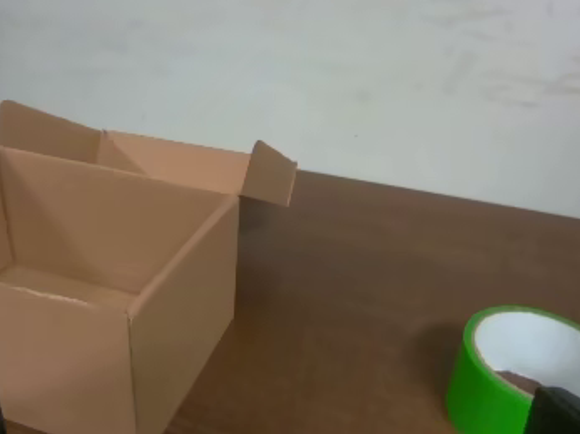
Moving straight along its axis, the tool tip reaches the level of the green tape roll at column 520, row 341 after 0.210 metres.
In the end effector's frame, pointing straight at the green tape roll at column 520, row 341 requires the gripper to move down.
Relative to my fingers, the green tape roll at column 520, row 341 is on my right.
